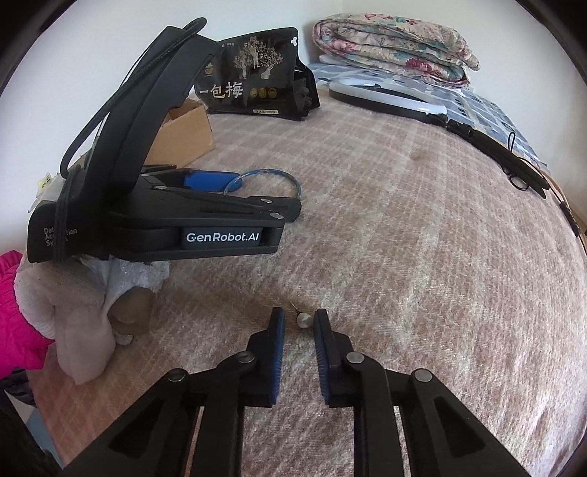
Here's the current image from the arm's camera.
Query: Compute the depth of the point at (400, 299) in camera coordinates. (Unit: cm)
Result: It's about 12.6 cm away.
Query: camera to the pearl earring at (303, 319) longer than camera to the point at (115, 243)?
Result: Yes.
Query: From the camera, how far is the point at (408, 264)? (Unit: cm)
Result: It's roughly 13.9 cm from the lens.
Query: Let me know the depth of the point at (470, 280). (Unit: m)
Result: 0.127 m.
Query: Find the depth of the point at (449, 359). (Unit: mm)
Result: Approximately 100 mm.
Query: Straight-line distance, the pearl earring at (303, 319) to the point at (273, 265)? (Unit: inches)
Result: It's about 1.7 in.
